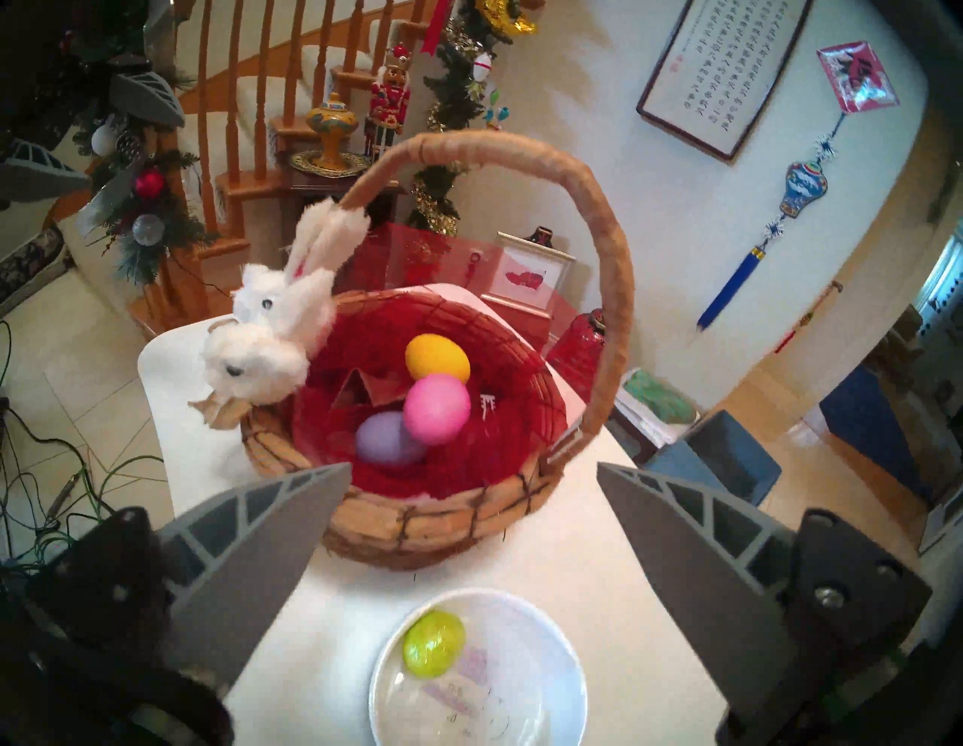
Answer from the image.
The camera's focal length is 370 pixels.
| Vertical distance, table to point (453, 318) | 12 centimeters |
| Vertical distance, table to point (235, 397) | 13 centimeters |
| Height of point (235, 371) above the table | 15 centimeters |
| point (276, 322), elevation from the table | 17 centimeters |
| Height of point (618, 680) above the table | 0 centimeters |
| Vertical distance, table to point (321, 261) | 20 centimeters |
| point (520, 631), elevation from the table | 3 centimeters |
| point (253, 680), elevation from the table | 0 centimeters |
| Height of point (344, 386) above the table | 10 centimeters |
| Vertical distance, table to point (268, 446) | 12 centimeters |
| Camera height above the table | 32 centimeters |
